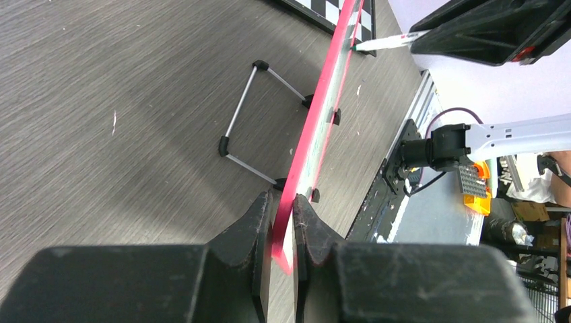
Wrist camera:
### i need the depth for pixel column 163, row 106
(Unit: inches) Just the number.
12.9

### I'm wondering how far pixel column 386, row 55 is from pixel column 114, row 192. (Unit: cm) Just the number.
62.5

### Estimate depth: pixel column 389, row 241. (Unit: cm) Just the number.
60.9

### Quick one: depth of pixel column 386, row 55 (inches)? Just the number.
26.5

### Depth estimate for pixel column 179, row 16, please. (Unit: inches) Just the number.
13.7

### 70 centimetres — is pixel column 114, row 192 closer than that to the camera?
Yes

